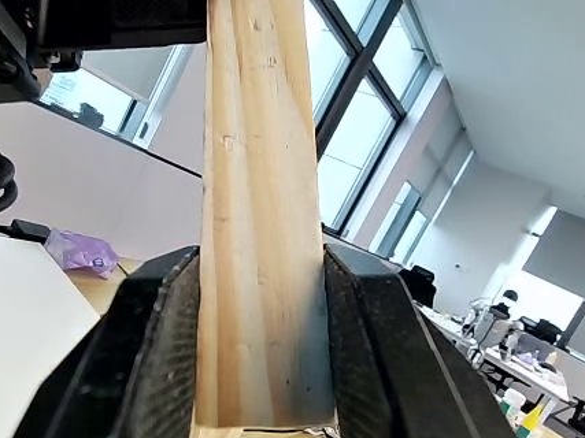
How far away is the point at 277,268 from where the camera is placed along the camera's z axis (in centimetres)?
9.3

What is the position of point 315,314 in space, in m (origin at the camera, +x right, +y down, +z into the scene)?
(0.005, 0.021, 0.091)

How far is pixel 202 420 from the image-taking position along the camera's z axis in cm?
8.2

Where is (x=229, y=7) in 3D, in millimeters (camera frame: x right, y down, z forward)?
(-18, -59, 120)

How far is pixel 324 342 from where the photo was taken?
89 millimetres

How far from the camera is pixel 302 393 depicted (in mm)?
84

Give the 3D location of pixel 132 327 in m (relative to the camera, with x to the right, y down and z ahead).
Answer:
(-0.024, 0.016, 0.060)

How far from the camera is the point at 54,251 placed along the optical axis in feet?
2.803

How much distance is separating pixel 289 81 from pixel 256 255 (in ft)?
0.159

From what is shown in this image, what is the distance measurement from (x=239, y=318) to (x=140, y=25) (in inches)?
4.26

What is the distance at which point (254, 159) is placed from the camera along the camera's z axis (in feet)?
0.338

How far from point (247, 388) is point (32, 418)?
0.137 ft

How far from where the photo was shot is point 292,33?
0.377 ft

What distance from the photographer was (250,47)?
0.113 meters

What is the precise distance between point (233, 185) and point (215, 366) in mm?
42

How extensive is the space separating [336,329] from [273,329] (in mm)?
14

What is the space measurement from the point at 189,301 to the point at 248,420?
1.07 inches

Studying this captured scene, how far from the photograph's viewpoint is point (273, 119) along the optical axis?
4.24 inches
